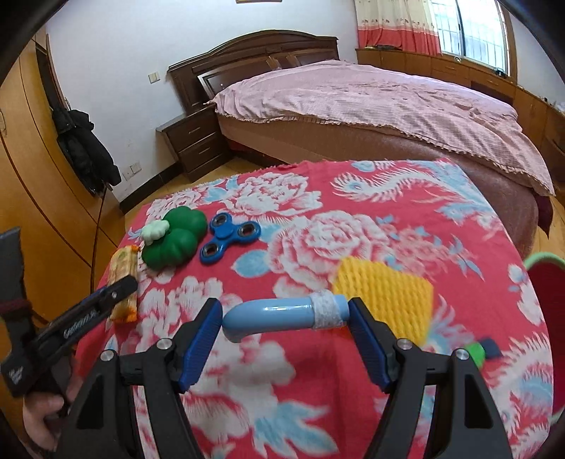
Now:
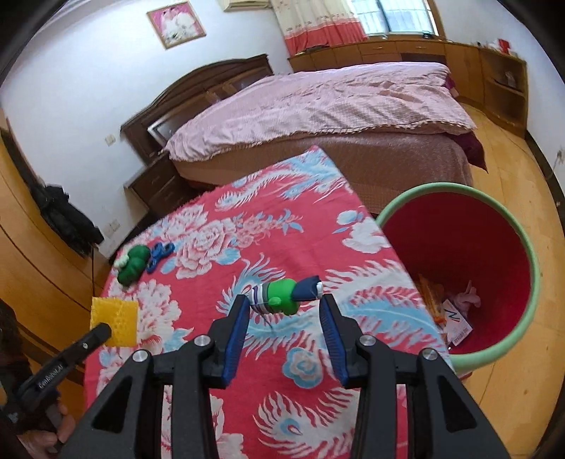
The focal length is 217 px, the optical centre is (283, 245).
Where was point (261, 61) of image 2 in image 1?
[331, 43]
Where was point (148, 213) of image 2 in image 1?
[175, 164]
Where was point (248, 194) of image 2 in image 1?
[387, 189]
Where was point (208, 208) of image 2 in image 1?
[319, 186]
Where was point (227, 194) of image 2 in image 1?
[349, 176]
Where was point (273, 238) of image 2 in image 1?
[452, 277]
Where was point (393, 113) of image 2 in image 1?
[492, 149]
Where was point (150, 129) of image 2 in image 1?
[200, 77]
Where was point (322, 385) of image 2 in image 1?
out of view
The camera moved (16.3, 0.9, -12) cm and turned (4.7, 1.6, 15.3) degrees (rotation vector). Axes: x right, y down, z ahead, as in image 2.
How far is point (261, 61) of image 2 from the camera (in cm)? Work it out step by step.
Match in image 1: (331, 43)
Lens distortion: too large to triangulate
Depth by eye ≈ 210.3 cm
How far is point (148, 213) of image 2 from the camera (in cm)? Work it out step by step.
Match in image 1: (175, 164)
Lens distortion: too large to triangulate
Depth by eye ≈ 183.0 cm
